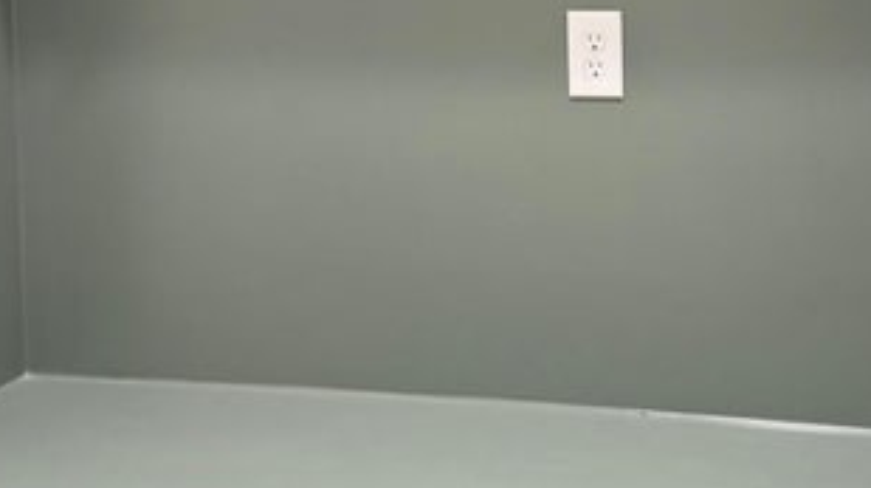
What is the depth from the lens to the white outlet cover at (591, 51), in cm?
245.9
